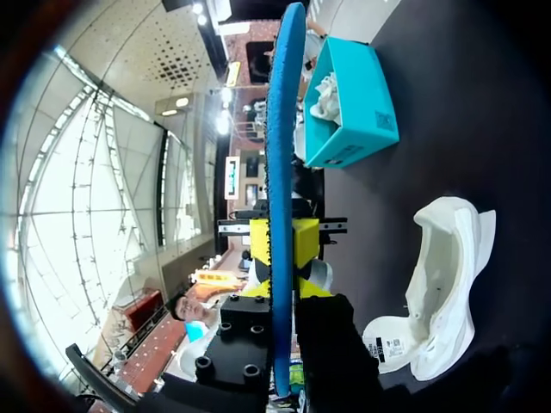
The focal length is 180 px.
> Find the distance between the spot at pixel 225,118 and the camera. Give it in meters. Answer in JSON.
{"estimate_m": 5.96}
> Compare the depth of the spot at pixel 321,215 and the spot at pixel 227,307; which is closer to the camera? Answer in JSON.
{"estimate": "spot at pixel 227,307"}
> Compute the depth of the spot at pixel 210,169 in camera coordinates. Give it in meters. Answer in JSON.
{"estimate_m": 6.87}
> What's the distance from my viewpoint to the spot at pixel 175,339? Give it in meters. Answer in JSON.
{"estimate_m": 2.27}
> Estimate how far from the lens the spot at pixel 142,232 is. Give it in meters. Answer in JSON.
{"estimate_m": 4.31}
